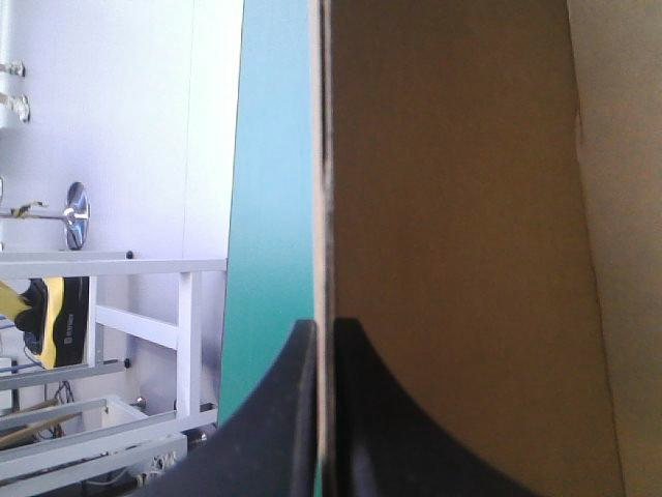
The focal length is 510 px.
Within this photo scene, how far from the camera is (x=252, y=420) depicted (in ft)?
0.248

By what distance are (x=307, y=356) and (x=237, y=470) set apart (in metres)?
0.034

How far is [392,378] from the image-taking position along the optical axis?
0.089m

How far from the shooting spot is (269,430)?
73 mm

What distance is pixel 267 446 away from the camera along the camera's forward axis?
0.069 meters

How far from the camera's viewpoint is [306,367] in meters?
0.092

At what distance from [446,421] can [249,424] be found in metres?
0.097

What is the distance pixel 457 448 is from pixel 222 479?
3.1cm

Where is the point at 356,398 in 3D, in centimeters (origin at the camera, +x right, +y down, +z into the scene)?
(0.5, 2.8, 8.3)

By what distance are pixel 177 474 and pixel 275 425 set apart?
0.054 ft

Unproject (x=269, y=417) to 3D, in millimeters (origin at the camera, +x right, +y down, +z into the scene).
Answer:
(-9, 29, 76)

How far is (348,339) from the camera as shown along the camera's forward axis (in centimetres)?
10.4

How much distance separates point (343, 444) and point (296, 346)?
0.085 feet

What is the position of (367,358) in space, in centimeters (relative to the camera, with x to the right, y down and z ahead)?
(0.8, 2.5, 9.6)

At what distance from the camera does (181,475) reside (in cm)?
6.1

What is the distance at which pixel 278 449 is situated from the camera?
68 millimetres

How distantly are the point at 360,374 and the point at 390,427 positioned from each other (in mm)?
16

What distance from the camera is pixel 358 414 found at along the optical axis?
0.255 ft
